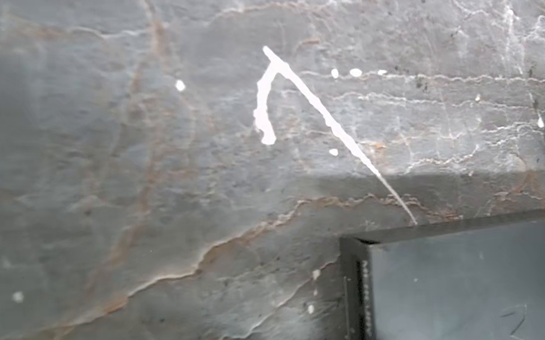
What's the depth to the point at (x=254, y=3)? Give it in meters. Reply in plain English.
The camera sees the point at (x=254, y=3) at a depth of 0.109 meters.
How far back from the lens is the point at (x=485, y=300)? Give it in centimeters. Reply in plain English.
The point at (x=485, y=300) is at a depth of 9.0 centimeters.
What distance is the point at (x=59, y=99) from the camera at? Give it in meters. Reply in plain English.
In camera coordinates, the point at (x=59, y=99) has a depth of 0.097 meters.
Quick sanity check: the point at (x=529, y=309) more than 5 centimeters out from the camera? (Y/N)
Y
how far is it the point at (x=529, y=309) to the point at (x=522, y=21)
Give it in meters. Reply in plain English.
The point at (x=522, y=21) lies at a distance from the point at (x=529, y=309) of about 0.110 meters.
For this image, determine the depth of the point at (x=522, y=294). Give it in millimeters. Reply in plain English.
Relative to the camera, the point at (x=522, y=294) sits at a depth of 94 millimeters.
